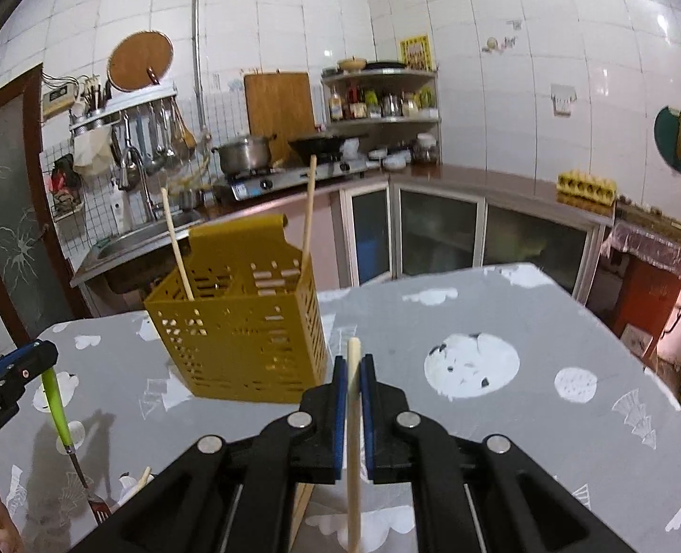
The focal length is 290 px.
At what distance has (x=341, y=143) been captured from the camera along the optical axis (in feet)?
4.596

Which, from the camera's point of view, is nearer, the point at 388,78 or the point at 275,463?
the point at 275,463

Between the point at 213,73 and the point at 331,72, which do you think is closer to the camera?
the point at 213,73

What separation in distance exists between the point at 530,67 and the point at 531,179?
0.670 m

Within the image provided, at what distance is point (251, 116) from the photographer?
1.434m

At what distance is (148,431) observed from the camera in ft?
0.759

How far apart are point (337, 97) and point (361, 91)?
16.7cm

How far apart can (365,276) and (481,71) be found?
1444 mm

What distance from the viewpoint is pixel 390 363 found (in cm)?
30.4

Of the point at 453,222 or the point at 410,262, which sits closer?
the point at 453,222

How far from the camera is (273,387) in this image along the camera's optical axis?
261mm

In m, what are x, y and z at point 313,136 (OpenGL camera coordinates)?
(-0.136, 0.695, -1.329)

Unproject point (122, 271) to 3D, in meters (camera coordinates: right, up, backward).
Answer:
(-0.830, 0.028, -0.888)

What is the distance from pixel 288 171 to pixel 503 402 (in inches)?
47.09

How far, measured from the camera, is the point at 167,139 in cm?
118.1

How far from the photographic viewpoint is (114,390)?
279mm

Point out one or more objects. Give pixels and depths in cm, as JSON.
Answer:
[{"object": "grey patterned tablecloth", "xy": [564, 450], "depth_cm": 16.5}, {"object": "pale wooden chopstick", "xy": [353, 455], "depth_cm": 9.9}]

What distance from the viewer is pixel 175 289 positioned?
10.66 inches
